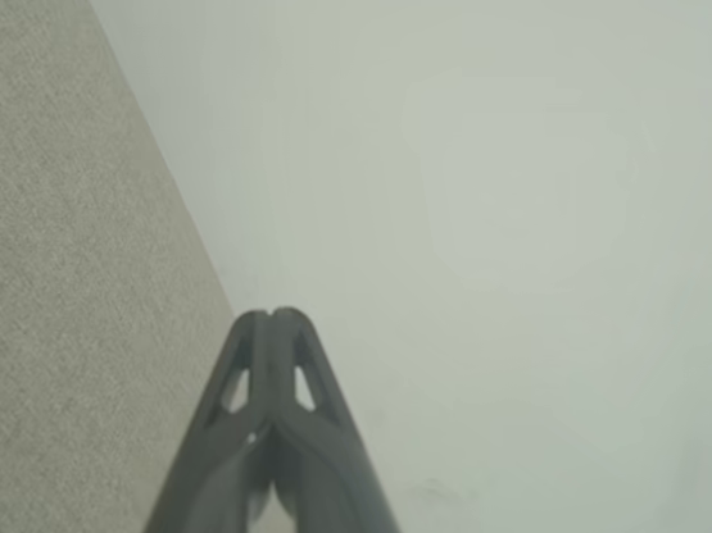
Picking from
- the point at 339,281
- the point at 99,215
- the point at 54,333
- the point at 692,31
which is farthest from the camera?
the point at 339,281

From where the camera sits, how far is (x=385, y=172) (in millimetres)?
647

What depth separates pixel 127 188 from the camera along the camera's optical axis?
1.123ft

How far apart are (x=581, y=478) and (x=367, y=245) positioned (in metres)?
0.482

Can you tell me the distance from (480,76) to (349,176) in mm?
154

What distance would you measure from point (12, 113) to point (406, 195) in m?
0.452

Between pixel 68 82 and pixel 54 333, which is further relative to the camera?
pixel 68 82

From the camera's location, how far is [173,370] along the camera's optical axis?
34.0cm

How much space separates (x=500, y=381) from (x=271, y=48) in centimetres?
48.1

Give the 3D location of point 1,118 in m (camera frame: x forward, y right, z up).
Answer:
(0.245, -0.144, 0.061)

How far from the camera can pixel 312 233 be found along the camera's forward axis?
682 millimetres

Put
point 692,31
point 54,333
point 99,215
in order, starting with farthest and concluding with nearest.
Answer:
point 692,31
point 99,215
point 54,333

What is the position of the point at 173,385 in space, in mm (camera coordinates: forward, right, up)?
(336, -99, -64)

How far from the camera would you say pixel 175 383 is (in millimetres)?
336

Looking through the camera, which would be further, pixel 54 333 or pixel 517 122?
pixel 517 122

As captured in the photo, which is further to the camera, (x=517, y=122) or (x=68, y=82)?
(x=517, y=122)

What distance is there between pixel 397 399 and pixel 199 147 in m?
0.402

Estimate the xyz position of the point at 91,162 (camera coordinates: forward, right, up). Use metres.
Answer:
(0.311, -0.134, 0.054)

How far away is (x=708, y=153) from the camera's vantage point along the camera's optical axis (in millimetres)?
650

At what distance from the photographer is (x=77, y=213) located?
28.3 cm

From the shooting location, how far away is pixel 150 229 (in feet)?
1.179

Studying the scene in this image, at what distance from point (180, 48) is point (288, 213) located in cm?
19.4

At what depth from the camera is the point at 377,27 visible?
574 millimetres
